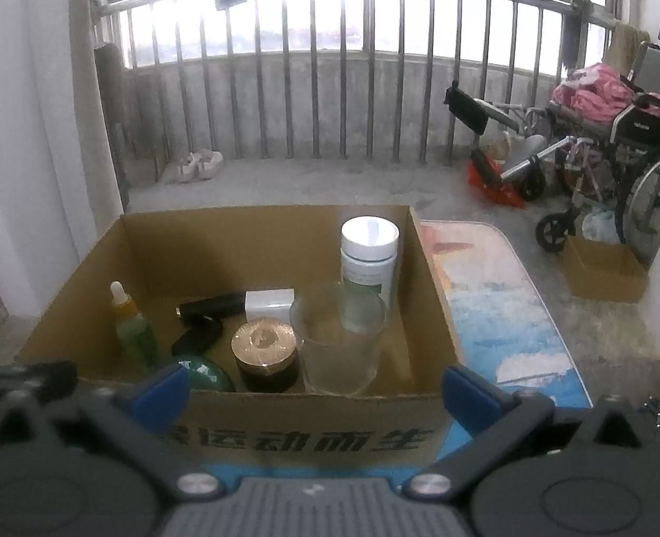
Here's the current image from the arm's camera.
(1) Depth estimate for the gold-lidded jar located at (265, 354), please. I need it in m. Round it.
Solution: 0.3 m
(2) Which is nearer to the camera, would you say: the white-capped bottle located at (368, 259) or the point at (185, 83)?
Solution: the white-capped bottle located at (368, 259)
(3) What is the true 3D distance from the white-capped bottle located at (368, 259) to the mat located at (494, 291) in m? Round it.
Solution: 0.2 m
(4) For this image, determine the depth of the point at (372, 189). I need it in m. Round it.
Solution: 1.9 m
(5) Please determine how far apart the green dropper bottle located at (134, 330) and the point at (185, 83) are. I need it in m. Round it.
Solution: 2.2 m
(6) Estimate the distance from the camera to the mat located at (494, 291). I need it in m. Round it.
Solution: 0.5 m
